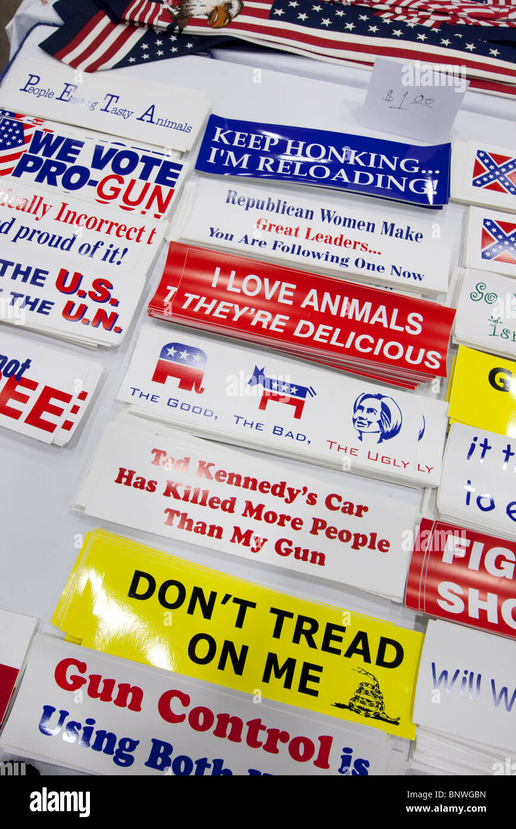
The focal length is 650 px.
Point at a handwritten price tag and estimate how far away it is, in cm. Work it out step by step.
Location: (413, 99)
Endpoints: (365, 99), (463, 98)
Span in the image = sqrt((463 - 365)**2 + (99 - 98)**2) = 98 px
Actual span ~ 10.3 cm
Depth = focal length * actual span / span in the image = 650 * 10.3 / 98 = 68.3 cm
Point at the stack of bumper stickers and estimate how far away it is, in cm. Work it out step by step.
Location: (239, 635)
Endpoints: (68, 580), (413, 687)
Span in the image = sqrt((413 - 68)**2 + (687 - 580)**2) = 361 px
Actual span ~ 28.7 cm
Depth = focal length * actual span / span in the image = 650 * 28.7 / 361 = 51.7 cm
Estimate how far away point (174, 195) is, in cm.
65.1
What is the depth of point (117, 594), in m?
0.521
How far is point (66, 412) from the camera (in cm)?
56.5
